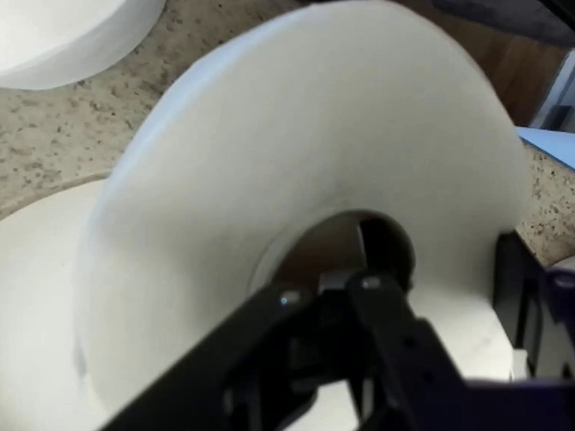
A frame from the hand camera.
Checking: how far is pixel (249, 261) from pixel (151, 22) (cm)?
22.1

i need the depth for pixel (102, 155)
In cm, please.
33.4

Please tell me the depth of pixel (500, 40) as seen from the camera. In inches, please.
48.9

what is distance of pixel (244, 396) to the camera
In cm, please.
9.8

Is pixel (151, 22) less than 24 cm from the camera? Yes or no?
No.

